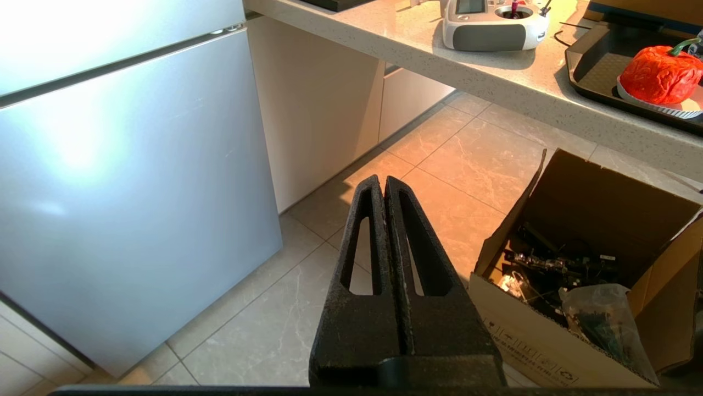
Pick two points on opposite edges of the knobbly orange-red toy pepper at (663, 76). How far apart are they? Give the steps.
Actual size ≈ 7.2 cm
Edge pixels: (657, 46), (669, 103)
Size in the image = √((669 − 657)² + (103 − 46)²) = 58 px
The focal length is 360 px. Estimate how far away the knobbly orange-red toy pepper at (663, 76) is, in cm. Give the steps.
Depth = focal length × actual size ÷ size in the image = 360 × 7.2 ÷ 58 = 44.7 cm
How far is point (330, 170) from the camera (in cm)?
131.9
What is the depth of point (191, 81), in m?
0.695
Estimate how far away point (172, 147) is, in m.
0.728
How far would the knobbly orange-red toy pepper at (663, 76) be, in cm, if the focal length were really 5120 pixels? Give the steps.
Depth = focal length × actual size ÷ size in the image = 5120 × 7.2 ÷ 58 = 635.6 cm
